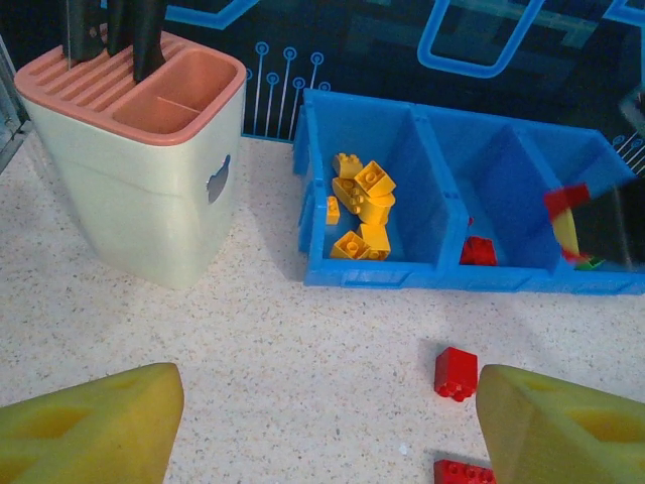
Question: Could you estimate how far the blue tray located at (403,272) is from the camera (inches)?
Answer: ~16.5 inches

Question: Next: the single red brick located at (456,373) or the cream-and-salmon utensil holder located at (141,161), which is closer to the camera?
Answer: the cream-and-salmon utensil holder

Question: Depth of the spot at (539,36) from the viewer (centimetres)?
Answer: ~51.3 centimetres

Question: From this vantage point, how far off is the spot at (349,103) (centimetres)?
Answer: ~50.4 centimetres

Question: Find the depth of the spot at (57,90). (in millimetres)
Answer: ~272 millimetres

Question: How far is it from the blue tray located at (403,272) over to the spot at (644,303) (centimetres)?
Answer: ~39.1 centimetres

